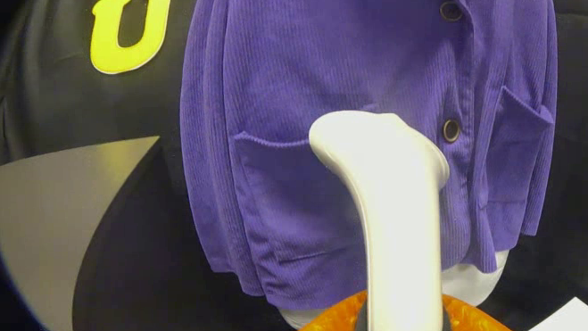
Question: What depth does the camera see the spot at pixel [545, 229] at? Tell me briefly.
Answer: From the lens, the spot at pixel [545, 229] is about 54.4 cm away.

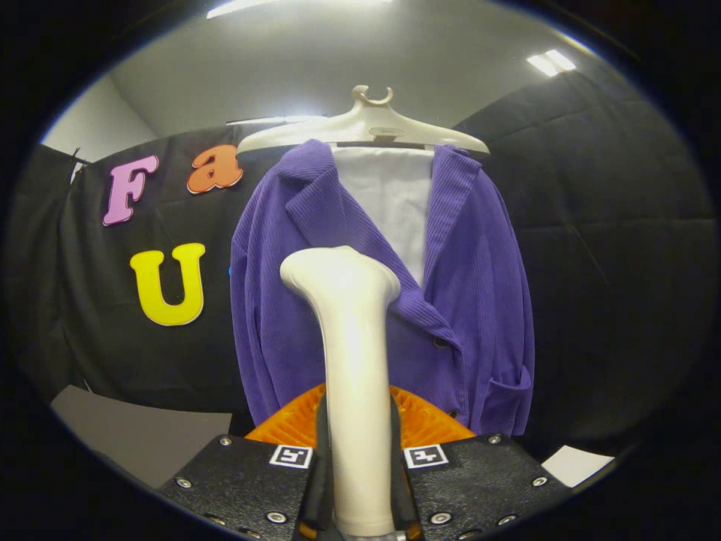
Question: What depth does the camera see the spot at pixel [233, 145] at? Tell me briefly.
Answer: From the lens, the spot at pixel [233, 145] is about 76.1 cm away.

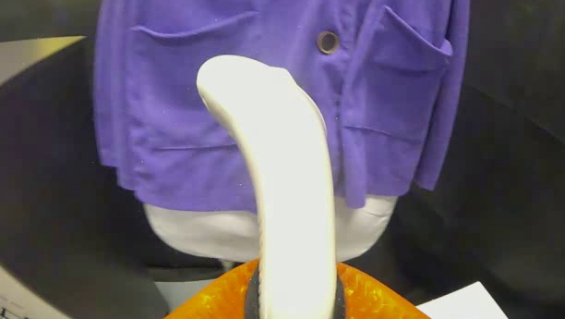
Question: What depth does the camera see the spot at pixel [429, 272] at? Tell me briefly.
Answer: From the lens, the spot at pixel [429, 272] is about 76.4 cm away.

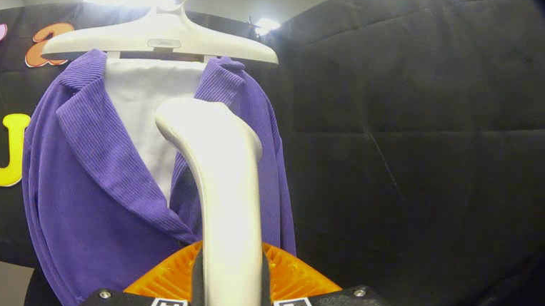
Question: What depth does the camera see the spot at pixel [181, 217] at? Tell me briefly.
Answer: From the lens, the spot at pixel [181, 217] is about 25.1 cm away.

